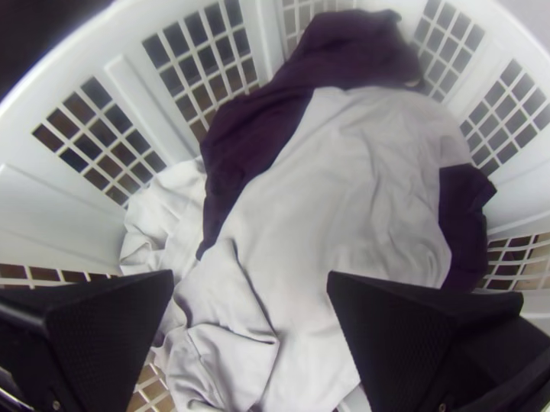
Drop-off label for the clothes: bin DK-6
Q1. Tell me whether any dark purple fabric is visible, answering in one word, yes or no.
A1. Yes

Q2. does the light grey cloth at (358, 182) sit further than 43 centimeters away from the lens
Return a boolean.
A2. false

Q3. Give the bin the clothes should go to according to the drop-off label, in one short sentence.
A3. The clothes should go to bin DK-6.

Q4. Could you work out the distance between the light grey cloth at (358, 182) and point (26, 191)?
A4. 31.9 centimeters

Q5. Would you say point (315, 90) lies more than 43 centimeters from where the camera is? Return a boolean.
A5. false

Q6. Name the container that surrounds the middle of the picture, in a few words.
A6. A white laundry basket

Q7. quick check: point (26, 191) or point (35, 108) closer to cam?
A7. point (35, 108)

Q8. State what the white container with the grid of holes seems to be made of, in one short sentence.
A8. It seems to be made of plastic.

